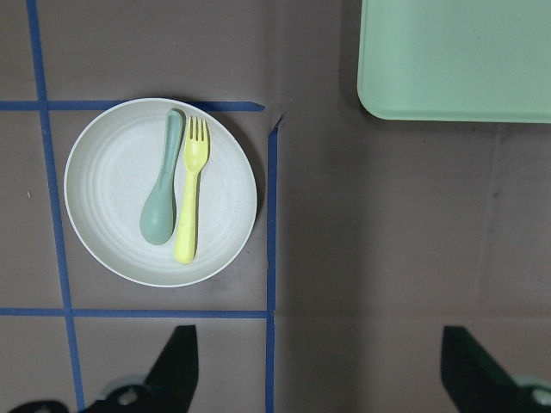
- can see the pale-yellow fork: yep
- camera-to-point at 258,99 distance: 425 mm
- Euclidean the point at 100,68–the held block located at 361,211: held block not found
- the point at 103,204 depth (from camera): 448 mm
